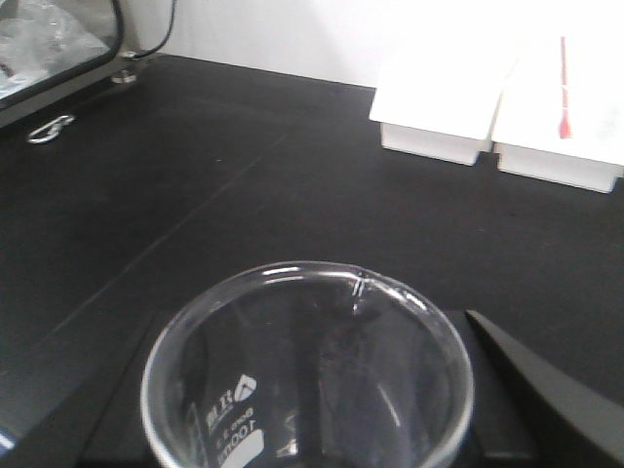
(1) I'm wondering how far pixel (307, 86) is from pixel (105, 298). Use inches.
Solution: 22 in
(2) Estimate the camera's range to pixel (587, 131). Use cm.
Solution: 64 cm
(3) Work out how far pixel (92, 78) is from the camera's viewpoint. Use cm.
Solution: 86 cm
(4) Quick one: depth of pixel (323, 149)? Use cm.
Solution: 70 cm
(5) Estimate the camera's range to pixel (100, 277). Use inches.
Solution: 20 in
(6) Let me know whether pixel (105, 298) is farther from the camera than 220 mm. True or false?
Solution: true
